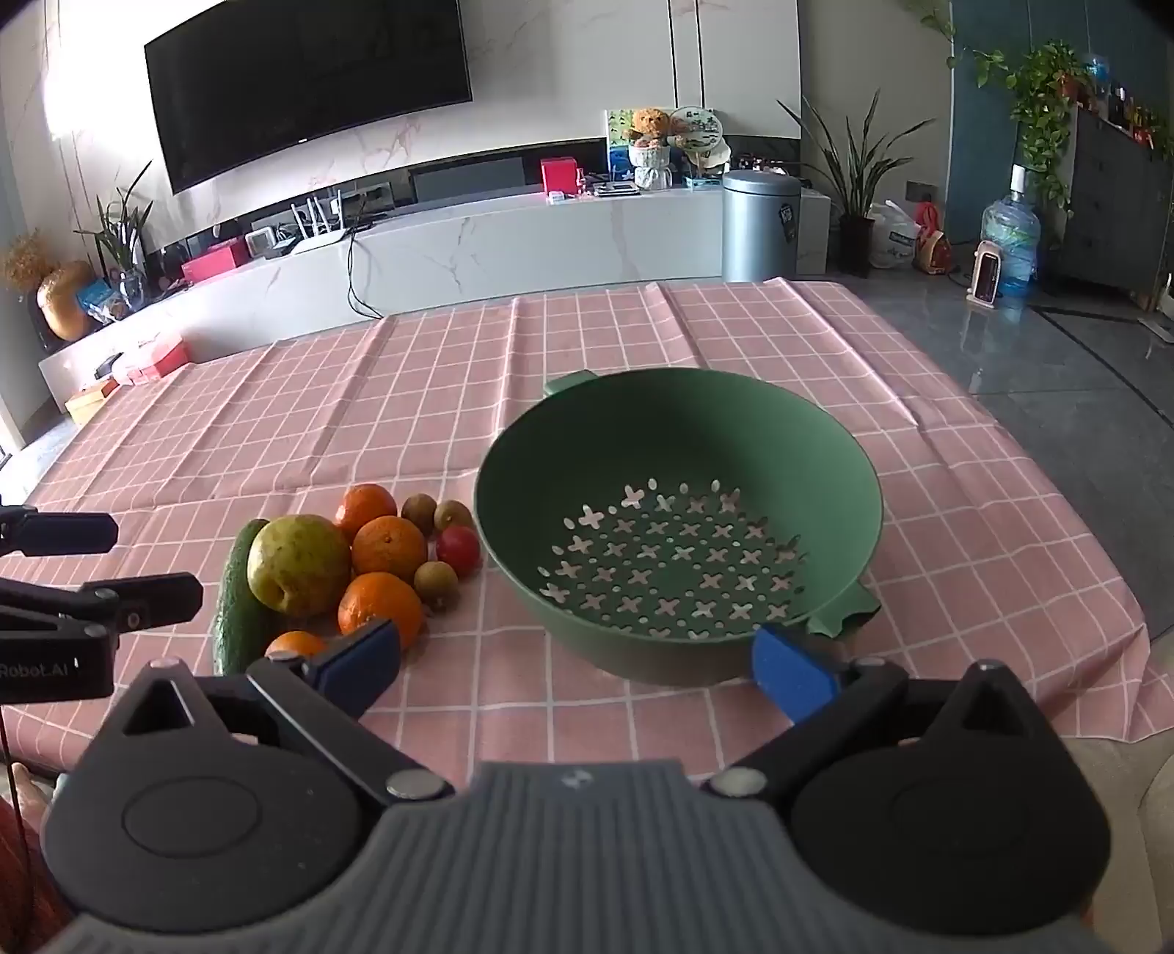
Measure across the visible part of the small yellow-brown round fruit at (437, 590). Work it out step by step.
True size: about 2.8 cm
Edge pixels: (430, 561), (442, 609)
Apparent size = sqrt((442 - 430)^2 + (609 - 561)^2) = 49 px
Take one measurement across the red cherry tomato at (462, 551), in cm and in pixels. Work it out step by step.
True size: about 2.9 cm
Edge pixels: (442, 533), (478, 564)
Apparent size = sqrt((478 - 442)^2 + (564 - 533)^2) = 48 px
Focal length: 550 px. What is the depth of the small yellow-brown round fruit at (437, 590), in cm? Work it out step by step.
Depth = focal length * true size / apparent size = 550 * 2.8 / 49 = 31.4 cm
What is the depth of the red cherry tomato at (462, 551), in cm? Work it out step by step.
Depth = focal length * true size / apparent size = 550 * 2.9 / 48 = 33.2 cm
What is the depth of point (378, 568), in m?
0.298
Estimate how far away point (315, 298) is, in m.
1.691
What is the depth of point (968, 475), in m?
0.346
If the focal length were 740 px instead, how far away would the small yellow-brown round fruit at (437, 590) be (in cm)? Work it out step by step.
Depth = focal length * true size / apparent size = 740 * 2.8 / 49 = 42.3 cm
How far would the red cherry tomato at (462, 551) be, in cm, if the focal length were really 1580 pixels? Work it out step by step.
Depth = focal length * true size / apparent size = 1580 * 2.9 / 48 = 95.5 cm
